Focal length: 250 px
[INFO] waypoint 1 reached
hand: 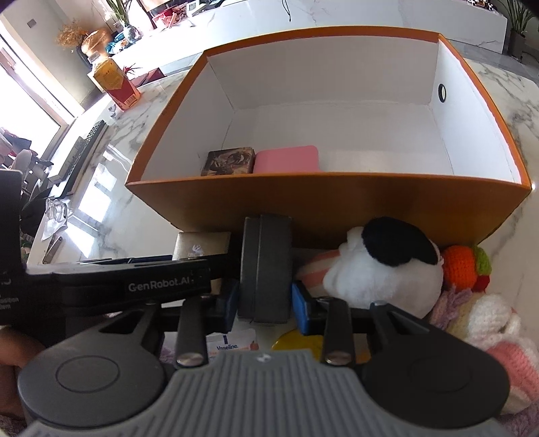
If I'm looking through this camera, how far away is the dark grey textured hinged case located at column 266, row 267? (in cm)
13.8 cm
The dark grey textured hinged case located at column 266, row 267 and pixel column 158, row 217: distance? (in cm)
22.6 cm
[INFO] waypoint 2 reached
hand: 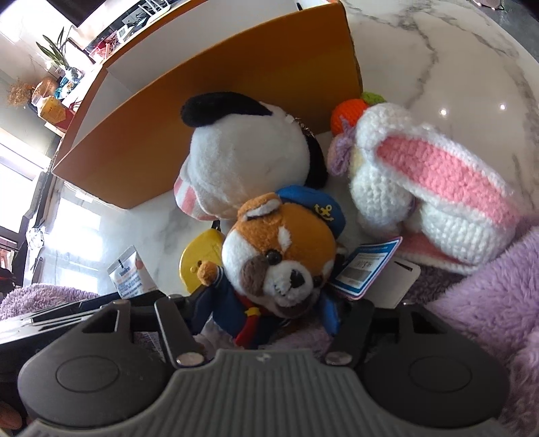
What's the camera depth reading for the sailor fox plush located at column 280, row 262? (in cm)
11.5 cm
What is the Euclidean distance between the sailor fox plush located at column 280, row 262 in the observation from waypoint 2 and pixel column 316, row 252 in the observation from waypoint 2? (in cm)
1.9 cm
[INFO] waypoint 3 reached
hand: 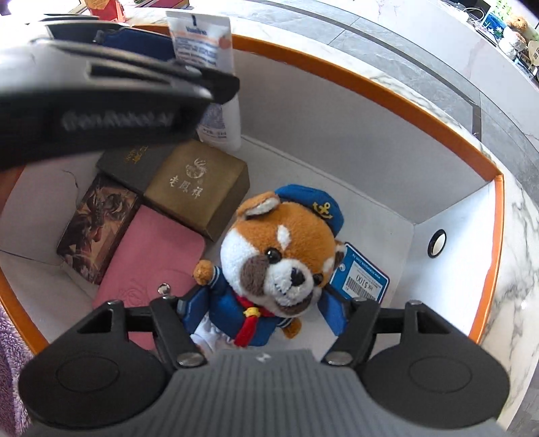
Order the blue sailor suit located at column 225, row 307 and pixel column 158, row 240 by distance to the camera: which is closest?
the blue sailor suit located at column 225, row 307
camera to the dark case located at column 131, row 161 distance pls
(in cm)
19.2 cm
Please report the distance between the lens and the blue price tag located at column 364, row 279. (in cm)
19.3 cm
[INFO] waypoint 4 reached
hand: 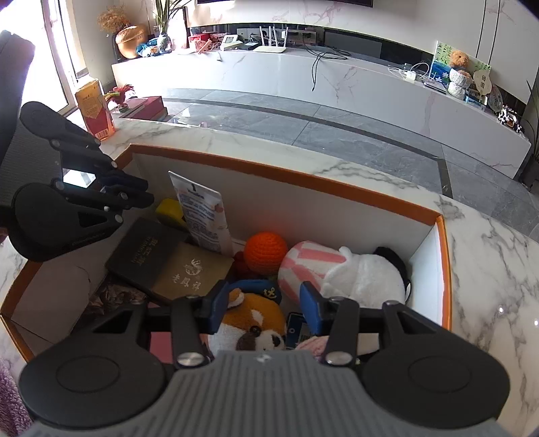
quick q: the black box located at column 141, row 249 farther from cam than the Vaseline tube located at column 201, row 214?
yes
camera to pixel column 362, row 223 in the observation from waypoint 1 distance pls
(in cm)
16.9 cm
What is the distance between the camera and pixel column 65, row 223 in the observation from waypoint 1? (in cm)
39.6 cm
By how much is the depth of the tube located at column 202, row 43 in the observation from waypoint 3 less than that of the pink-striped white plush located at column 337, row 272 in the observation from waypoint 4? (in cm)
7.2 cm
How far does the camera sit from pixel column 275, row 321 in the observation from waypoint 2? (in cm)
12.6 cm
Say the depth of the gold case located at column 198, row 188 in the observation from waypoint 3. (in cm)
17.6 cm
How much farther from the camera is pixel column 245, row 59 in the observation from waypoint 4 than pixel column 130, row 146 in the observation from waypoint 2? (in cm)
118.4 cm
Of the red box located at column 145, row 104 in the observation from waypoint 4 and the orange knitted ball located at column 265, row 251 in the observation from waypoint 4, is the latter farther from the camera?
no
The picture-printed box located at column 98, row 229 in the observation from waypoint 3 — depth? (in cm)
18.5 cm
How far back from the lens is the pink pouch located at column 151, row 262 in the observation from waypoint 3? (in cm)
18.5 cm
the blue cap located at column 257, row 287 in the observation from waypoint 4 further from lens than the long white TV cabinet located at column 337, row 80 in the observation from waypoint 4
no
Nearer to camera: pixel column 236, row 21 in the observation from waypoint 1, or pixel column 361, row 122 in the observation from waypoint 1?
pixel column 361, row 122 in the observation from waypoint 1
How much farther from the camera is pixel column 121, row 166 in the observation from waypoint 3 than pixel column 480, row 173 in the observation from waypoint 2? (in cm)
11.7 cm
